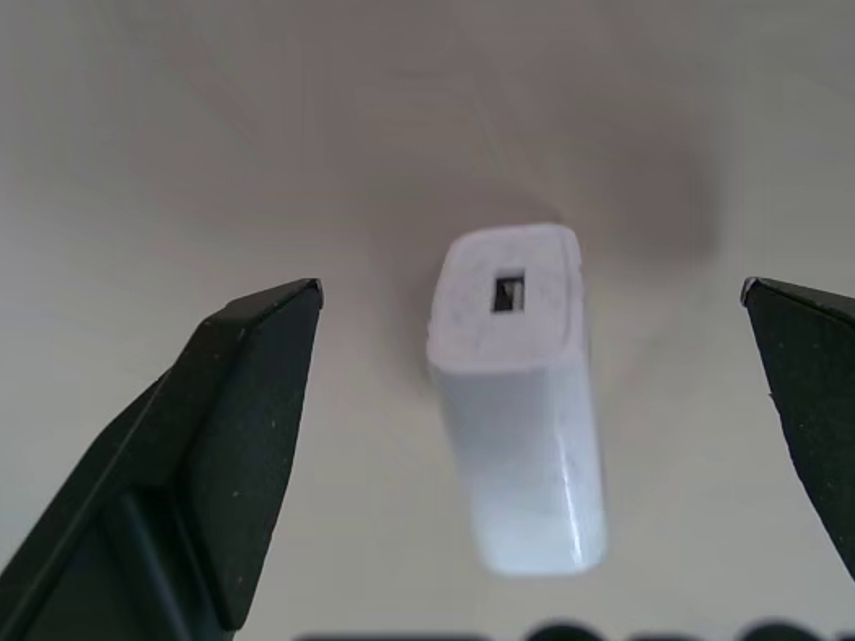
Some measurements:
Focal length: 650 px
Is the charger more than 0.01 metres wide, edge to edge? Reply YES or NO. YES
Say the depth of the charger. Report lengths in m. 0.095 metres
